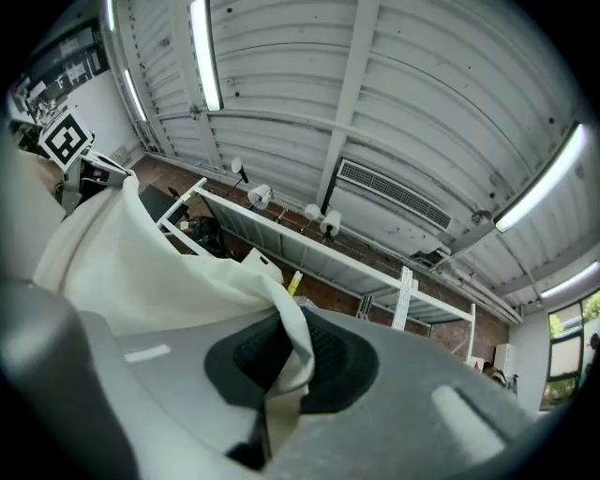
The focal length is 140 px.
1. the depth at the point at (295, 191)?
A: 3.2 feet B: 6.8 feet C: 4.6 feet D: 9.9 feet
B
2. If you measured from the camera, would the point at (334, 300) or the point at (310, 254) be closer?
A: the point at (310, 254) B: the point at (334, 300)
A
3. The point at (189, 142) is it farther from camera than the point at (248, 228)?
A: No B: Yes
B
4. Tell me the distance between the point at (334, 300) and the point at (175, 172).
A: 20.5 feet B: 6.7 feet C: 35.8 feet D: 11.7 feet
D
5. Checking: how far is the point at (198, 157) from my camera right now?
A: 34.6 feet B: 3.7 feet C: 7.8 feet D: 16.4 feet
C
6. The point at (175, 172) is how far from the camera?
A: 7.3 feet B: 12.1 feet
A
